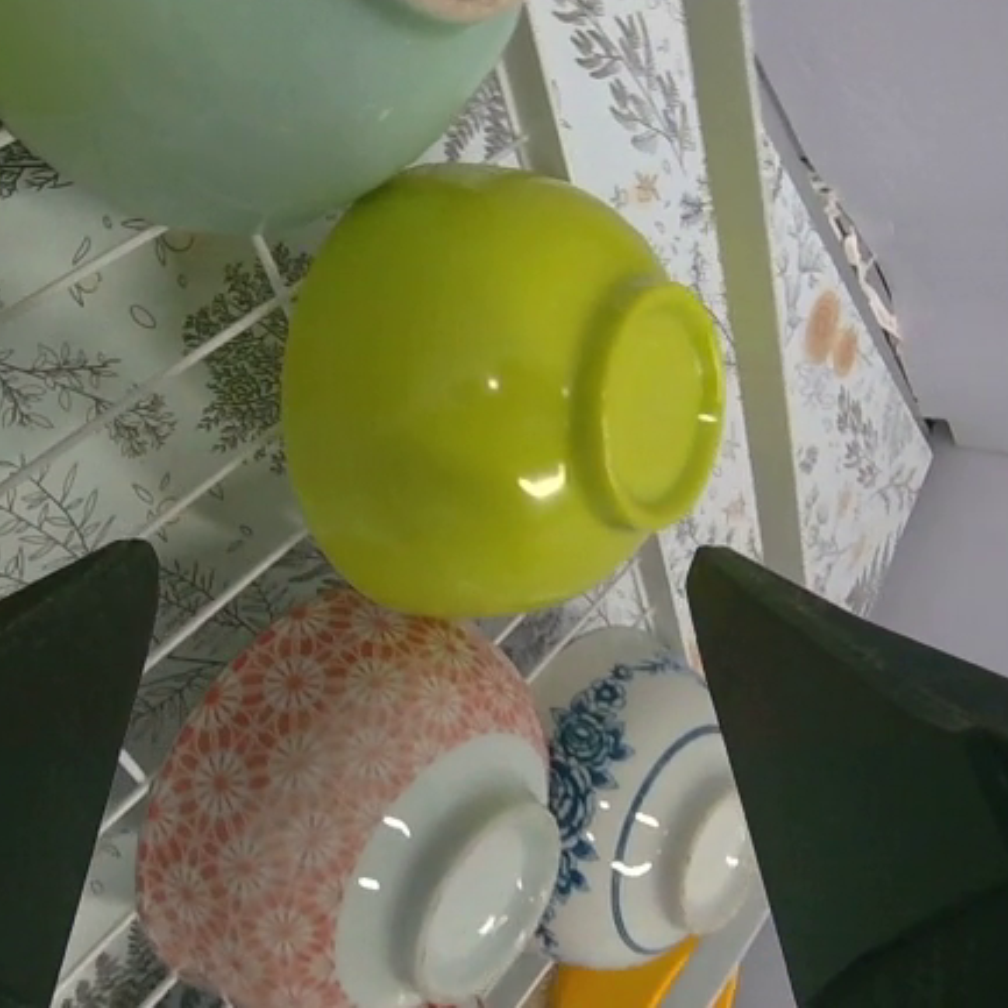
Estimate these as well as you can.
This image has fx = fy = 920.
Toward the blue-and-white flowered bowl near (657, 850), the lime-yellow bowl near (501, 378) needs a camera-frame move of 55 millimeters right, 133 millimeters down and 100 millimeters forward.
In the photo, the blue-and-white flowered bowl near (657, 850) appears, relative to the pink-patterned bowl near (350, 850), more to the right.
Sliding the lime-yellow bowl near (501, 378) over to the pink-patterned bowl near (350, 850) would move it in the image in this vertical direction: down.
